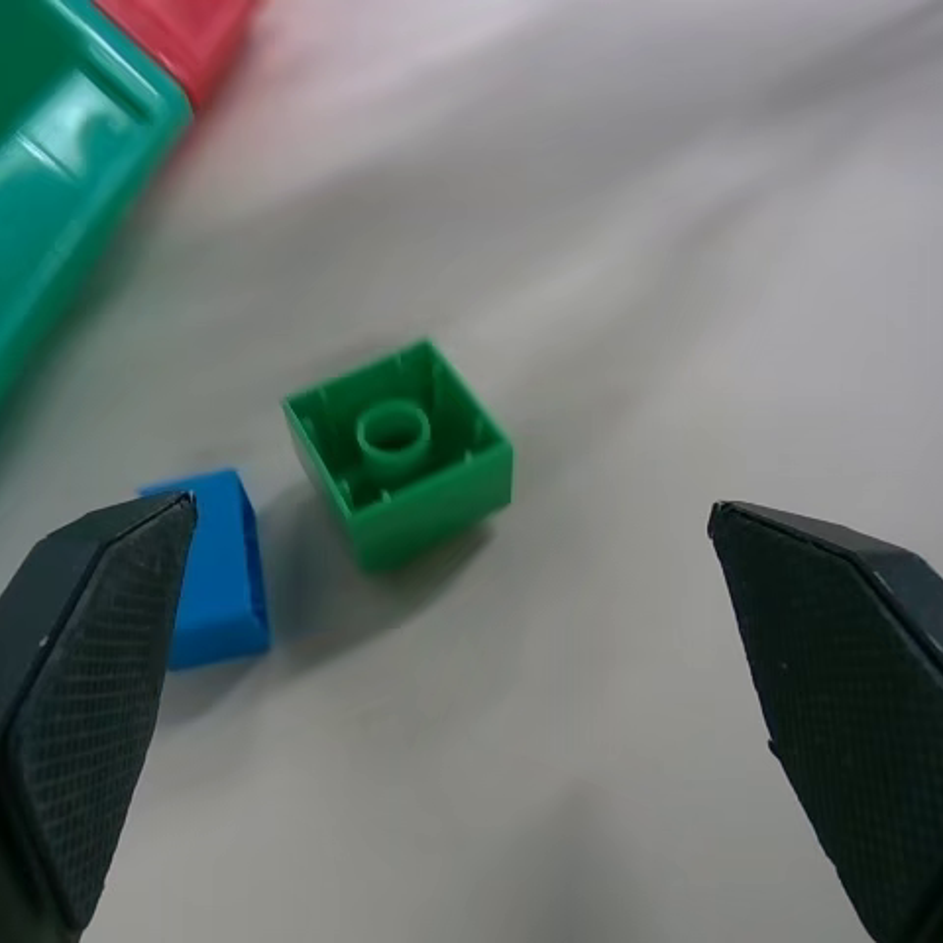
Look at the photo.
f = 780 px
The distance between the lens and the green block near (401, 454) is 15.1 cm.
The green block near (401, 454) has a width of 3.4 cm.
